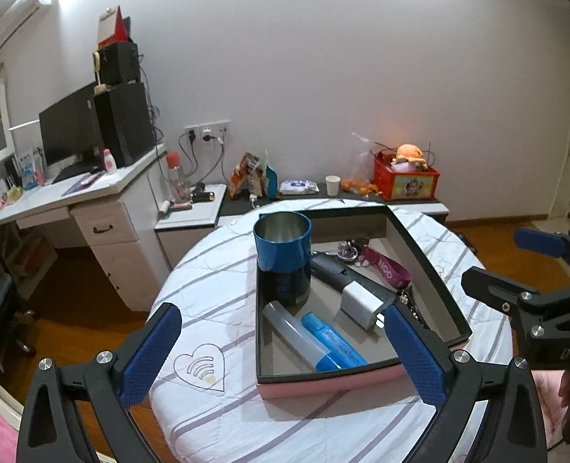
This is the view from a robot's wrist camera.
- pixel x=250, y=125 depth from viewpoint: 114.6 centimetres
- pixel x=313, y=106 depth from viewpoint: 110.7 centimetres
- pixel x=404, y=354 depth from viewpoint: 8.3 centimetres
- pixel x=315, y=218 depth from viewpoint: 40.2 centimetres
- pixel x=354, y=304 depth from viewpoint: 27.3 centimetres
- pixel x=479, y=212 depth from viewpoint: 152.2 centimetres
